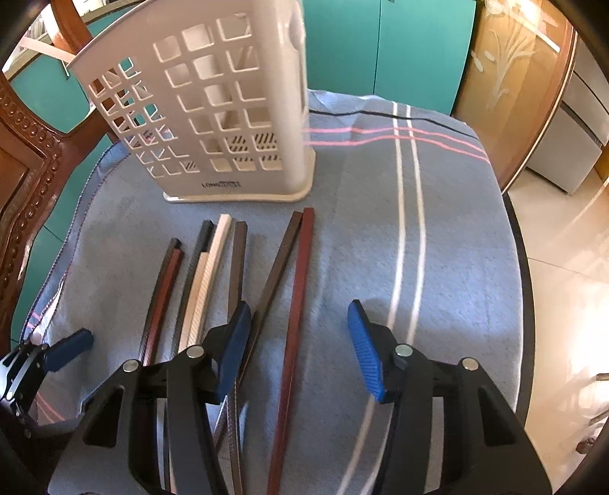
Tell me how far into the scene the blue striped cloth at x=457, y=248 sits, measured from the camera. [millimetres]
The range from the camera to the blue striped cloth at x=457, y=248 is 110 millimeters.

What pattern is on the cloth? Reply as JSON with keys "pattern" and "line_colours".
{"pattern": "stripes", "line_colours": ["white", "pink", "black"]}

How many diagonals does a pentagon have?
A pentagon has five diagonals.

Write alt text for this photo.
Several chopsticks lie on a cloth-covered chair seat near a plastic basket, with black gripper jaws in the foreground.

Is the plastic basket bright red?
No, the plastic basket is a pale cream colour.

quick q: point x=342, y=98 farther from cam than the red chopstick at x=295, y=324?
yes

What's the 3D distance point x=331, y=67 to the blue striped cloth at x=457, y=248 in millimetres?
The estimated distance from the blue striped cloth at x=457, y=248 to point x=331, y=67 is 1133 millimeters.

